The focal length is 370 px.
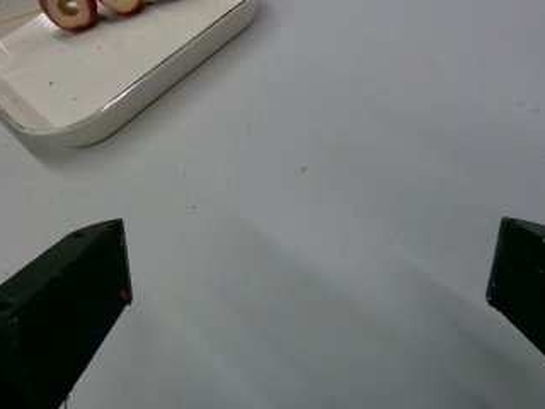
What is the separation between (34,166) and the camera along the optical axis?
0.575 ft

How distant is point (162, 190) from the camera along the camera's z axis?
0.510 ft

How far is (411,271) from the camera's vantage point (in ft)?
0.40

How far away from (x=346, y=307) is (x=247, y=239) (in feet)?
0.14

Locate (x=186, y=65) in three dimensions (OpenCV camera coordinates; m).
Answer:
(-0.043, -0.069, 0.183)

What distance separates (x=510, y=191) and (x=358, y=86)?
77 mm

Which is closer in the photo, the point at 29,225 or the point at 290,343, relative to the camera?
the point at 290,343

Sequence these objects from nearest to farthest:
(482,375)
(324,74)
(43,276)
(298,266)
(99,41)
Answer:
(43,276)
(482,375)
(298,266)
(324,74)
(99,41)

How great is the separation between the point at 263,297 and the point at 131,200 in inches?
2.82

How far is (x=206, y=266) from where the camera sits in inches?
5.27

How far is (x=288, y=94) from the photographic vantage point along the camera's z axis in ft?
0.57

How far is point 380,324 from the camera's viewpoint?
4.50 inches

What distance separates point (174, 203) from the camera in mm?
151

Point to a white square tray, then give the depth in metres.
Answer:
(171,58), 0.171 metres

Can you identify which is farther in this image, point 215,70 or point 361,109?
point 215,70

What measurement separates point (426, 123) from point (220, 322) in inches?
4.42

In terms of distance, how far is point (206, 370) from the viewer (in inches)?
4.54

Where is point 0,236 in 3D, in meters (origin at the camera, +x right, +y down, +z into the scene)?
(-0.116, 0.013, 0.157)
